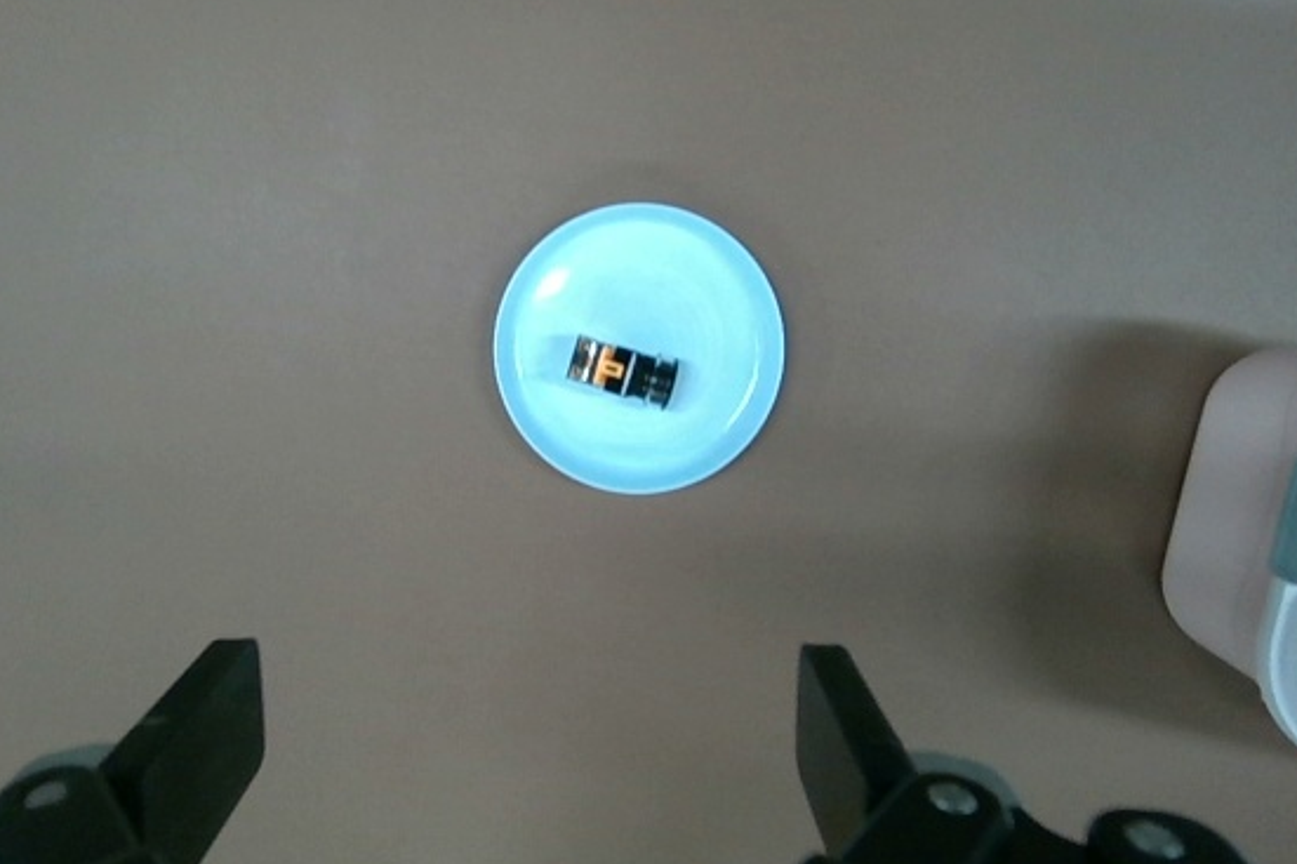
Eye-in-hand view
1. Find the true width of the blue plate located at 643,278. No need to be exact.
19 cm.
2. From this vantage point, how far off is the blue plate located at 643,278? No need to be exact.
60 cm.
